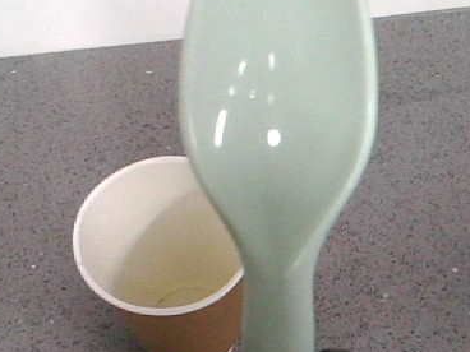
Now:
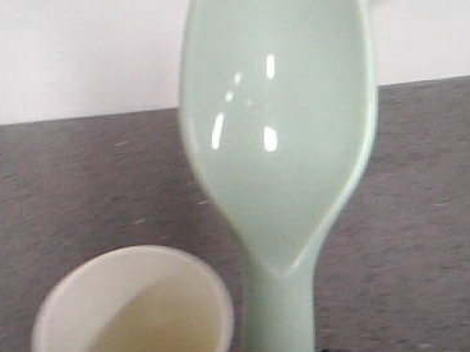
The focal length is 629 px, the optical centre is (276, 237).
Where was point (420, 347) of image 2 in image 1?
[450, 270]
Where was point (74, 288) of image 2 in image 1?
[113, 195]
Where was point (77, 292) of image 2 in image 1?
[116, 200]
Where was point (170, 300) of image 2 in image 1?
[205, 213]
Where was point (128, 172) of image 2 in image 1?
[159, 100]
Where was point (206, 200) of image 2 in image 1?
hidden
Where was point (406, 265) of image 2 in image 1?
[437, 192]
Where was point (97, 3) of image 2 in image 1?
out of view
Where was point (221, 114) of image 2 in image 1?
moved
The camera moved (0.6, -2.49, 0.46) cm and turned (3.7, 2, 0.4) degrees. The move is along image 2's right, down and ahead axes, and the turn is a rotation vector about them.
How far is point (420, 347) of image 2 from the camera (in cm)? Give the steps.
Match in image 1: (450, 270)
Lens distortion: small
Without the rotation = (450, 270) rotated by (-3.7, -2, -0.4) degrees = (428, 309)
Disparity in y = 309 - 347 = -38 px
Pixels from centre = 309 - 237 = 72 px
Depth = (focal length * move down - pixels from centre * move ahead) / disparity = (629 * (-2.49) - 72 * 0.46) / (-38) = (-1566.21 - 33.12) / (-38) = -1599.33 / (-38) = 42.1 cm
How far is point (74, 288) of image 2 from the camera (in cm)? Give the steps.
Match in image 1: (113, 195)
Lens distortion: small
Without the rotation = (113, 195) rotated by (-3.7, -2, -0.4) degrees = (90, 237)
Disparity in y = 237 - 288 = -51 px
Pixels from centre = 237 - 237 = 0 px
Depth = (focal length * move down - pixels from centre * move ahead) / disparity = (629 * (-2.49) - 0 * 0.46) / (-51) = (-1566.21 - 0) / (-51) = -1566.21 / (-51) = 30.7 cm
